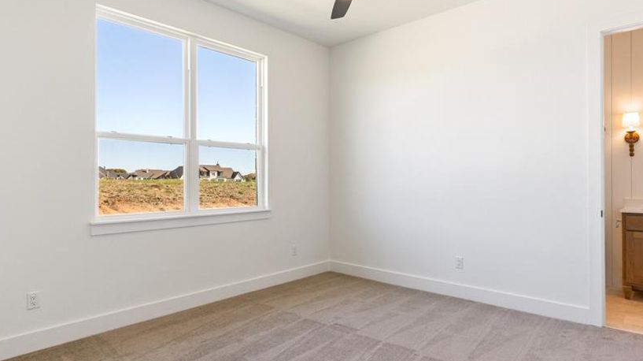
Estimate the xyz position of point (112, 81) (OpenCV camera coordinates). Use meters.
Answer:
(-1.74, -0.83, 3.36)

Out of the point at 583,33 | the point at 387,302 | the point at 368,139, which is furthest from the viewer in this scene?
the point at 368,139

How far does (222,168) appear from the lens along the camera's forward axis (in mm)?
4161

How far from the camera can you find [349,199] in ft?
16.5

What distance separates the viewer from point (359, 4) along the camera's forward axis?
3.90 m

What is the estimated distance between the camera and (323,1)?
3.83 metres

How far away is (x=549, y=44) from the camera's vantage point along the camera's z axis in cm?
342

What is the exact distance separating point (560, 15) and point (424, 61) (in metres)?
1.30

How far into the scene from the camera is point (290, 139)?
187 inches

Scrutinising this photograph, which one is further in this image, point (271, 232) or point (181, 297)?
point (271, 232)

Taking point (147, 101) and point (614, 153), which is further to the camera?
point (614, 153)

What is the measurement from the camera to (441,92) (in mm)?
4145

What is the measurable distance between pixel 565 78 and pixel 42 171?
13.6 feet

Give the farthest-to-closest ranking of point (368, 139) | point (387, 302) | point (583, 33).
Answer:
point (368, 139)
point (387, 302)
point (583, 33)

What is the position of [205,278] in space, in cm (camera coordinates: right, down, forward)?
(-111, 94, 388)

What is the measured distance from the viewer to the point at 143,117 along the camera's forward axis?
3.53m

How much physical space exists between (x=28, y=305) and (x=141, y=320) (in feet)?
2.74

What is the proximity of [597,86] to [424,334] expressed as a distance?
2393 millimetres

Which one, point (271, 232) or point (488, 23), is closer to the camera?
point (488, 23)

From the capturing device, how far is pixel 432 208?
4.23 meters

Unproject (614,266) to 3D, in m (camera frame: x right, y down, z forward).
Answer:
(3.19, 0.93, 4.36)

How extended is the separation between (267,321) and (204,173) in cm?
155

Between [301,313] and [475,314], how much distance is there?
60.3 inches
